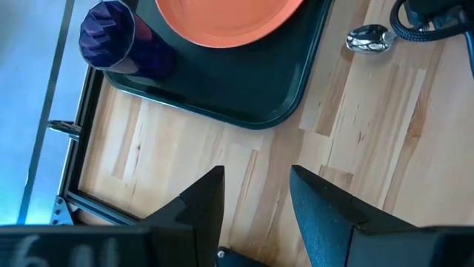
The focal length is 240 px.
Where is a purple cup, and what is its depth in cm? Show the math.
Location: (122, 47)
Opposite edges: (104, 70), (145, 24)
Span in the image = √((145 − 104)² + (70 − 24)²) = 62 px
Actual span ≈ 7.7 cm
Distance = focal length × actual span / span in the image = 240 × 7.7 / 62 = 29.8 cm
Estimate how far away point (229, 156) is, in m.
0.371
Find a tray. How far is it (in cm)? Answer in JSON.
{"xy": [239, 84], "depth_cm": 36.7}
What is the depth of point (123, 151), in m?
0.426
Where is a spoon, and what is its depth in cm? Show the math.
Location: (371, 39)
Opposite edges: (346, 39), (395, 39)
Span in the image = 395 − 346 = 49 px
Actual span ≈ 6.0 cm
Distance = focal length × actual span / span in the image = 240 × 6.0 / 49 = 29.4 cm
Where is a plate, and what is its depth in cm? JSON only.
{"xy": [218, 23], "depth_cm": 37.2}
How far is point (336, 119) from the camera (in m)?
0.330
